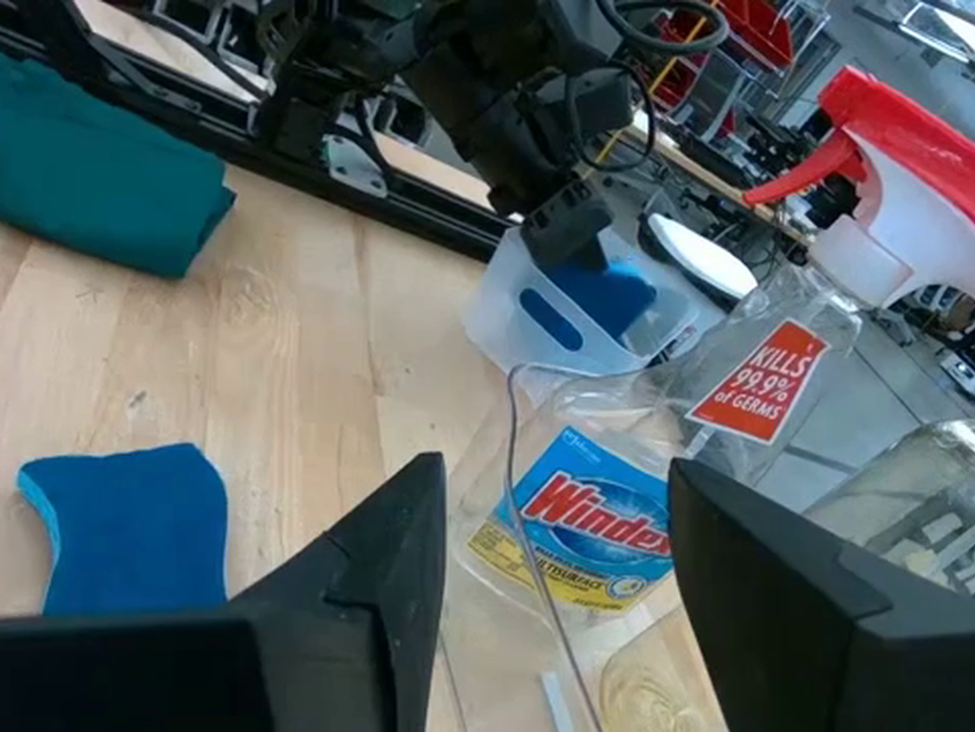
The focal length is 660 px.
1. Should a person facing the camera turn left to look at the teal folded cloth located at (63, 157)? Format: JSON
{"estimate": "no"}
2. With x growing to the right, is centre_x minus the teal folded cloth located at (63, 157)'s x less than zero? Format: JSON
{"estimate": "no"}
